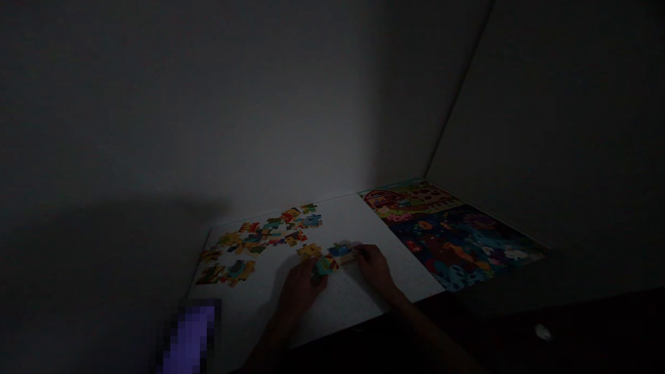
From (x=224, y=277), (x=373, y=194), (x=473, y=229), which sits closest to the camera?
(x=224, y=277)

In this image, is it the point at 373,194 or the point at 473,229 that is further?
the point at 373,194

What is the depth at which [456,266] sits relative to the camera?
0.41 m

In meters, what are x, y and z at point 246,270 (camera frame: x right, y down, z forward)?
(-0.235, 0.302, 0.452)

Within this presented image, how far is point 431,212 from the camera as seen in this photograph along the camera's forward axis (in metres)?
0.58

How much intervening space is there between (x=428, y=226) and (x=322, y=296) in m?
0.39

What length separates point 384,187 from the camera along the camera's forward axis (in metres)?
0.74

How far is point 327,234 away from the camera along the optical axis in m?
0.53

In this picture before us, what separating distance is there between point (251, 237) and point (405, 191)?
0.62 m

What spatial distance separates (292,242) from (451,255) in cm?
44.1

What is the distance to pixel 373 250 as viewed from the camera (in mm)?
415

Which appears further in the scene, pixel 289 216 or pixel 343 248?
pixel 289 216

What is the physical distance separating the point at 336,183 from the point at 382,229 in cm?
28.3

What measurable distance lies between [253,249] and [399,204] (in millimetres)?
530

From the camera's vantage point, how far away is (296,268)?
0.40m

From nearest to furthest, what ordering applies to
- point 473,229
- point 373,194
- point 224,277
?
point 224,277
point 473,229
point 373,194

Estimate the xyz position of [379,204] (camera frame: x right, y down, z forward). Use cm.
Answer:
(17.8, 8.8, 63.1)

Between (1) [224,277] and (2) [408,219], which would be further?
(2) [408,219]

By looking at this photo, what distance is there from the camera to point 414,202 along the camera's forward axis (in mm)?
628

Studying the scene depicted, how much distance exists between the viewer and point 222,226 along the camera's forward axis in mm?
619

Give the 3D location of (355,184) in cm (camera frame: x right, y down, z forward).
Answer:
(9.4, -1.4, 69.8)

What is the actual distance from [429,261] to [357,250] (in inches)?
7.20

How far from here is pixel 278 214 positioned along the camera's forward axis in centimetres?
64.2
